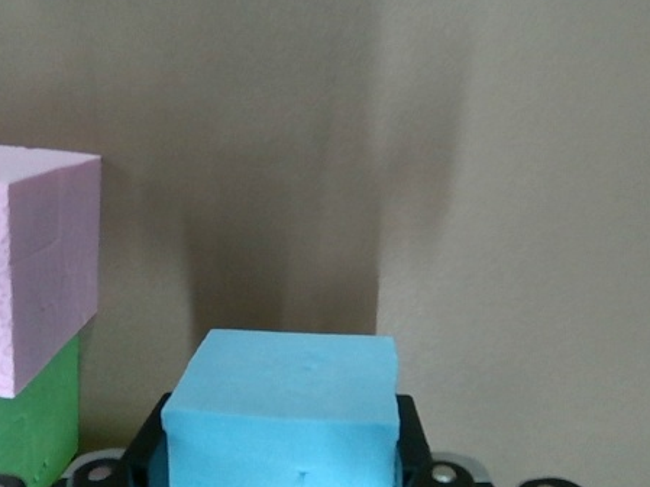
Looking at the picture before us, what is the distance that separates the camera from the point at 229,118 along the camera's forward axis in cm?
19.2

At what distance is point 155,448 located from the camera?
0.13 m

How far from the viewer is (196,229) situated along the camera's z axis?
0.20 meters

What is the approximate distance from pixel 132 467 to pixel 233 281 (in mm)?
93

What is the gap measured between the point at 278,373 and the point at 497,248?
97mm

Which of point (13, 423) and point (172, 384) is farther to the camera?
point (172, 384)

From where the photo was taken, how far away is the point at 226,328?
21.1cm

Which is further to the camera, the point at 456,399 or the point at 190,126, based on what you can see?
the point at 456,399

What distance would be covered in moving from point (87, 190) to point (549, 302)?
0.17 meters

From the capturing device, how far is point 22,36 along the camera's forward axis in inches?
7.28

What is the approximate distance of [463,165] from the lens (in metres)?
0.20

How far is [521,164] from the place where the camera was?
197 millimetres

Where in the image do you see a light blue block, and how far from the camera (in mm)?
[281, 450], 133 mm

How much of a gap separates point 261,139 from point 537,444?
16.0 centimetres

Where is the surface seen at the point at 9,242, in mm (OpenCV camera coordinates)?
(-82, 0, 143)

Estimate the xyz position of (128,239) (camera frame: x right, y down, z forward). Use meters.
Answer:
(-0.071, -0.001, 0.203)

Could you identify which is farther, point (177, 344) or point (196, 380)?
point (177, 344)

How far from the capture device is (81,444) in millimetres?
224
